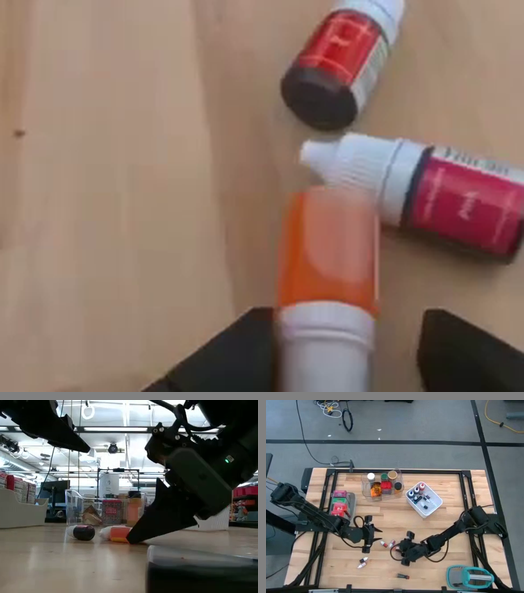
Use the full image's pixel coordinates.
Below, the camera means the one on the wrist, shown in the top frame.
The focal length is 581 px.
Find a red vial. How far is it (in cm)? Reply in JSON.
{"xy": [342, 54], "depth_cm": 12.3}
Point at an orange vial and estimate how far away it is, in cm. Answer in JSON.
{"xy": [325, 271], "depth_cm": 9.6}
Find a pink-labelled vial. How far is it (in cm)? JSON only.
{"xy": [455, 191], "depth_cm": 10.6}
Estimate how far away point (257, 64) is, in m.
0.14
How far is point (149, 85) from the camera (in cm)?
14.3
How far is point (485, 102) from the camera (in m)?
0.14
